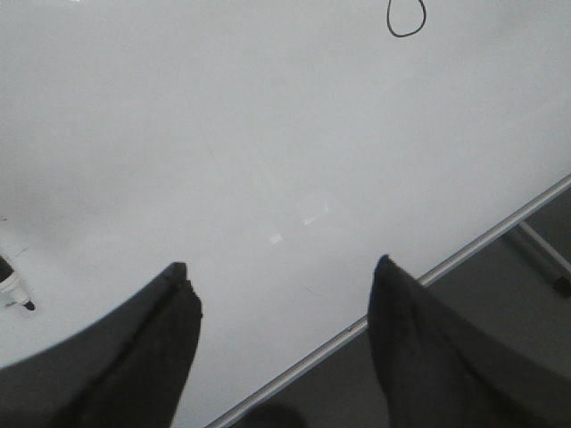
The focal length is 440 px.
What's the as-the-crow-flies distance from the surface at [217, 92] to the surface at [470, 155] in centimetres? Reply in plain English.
Roughly 27.8 cm in a straight line.
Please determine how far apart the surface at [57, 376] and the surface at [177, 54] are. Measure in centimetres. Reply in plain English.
About 26.2 cm apart.
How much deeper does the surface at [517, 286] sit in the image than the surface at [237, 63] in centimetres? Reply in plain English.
The gap is 86.5 cm.
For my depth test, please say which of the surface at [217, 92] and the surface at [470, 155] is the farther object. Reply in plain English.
Probably the surface at [470, 155].
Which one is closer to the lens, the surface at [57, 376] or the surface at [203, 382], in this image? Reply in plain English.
Pretty sure it's the surface at [57, 376].
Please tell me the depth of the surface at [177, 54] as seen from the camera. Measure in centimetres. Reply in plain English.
Its depth is about 29.5 cm.
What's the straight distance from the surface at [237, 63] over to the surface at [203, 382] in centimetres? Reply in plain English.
Approximately 28.3 cm.
